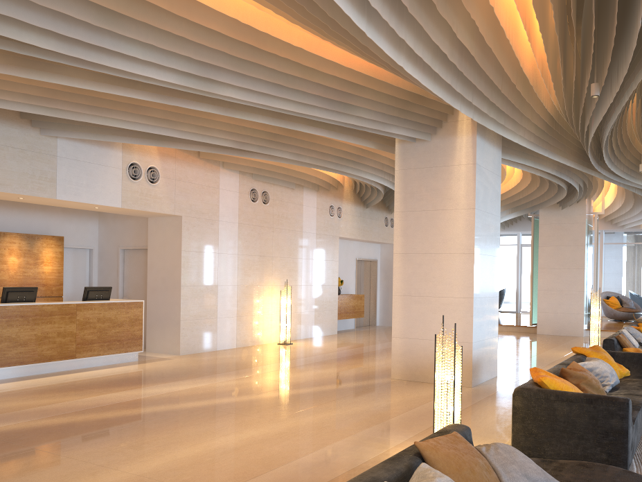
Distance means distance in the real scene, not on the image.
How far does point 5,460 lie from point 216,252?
7.64 metres

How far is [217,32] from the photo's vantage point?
20.7ft

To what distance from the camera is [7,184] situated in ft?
28.7

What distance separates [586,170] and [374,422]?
7272 millimetres

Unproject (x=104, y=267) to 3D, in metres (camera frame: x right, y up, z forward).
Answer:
(-4.52, -0.56, 12.96)

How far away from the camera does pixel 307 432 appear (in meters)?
5.84

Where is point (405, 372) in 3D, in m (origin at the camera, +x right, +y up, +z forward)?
(1.25, -1.95, 8.96)

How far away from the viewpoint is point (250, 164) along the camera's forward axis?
502 inches

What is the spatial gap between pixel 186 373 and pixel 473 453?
6783mm

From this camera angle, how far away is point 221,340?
12.4 metres

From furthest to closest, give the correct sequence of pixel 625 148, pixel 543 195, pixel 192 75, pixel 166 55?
pixel 543 195 > pixel 625 148 > pixel 192 75 > pixel 166 55

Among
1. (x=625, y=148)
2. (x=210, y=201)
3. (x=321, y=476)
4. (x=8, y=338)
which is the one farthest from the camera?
(x=210, y=201)

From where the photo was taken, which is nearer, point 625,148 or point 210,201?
point 625,148

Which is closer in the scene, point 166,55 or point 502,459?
point 502,459

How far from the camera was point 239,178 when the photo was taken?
12989mm

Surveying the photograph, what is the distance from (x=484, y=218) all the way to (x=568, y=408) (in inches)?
174

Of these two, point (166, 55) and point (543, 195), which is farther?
point (543, 195)

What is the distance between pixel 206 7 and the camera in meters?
5.96

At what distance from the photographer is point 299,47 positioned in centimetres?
686

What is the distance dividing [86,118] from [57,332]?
3.26 m

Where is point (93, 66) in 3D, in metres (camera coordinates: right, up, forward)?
(-2.24, 1.72, 6.26)

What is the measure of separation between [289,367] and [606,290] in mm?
17488

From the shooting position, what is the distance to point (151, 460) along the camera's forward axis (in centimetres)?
490
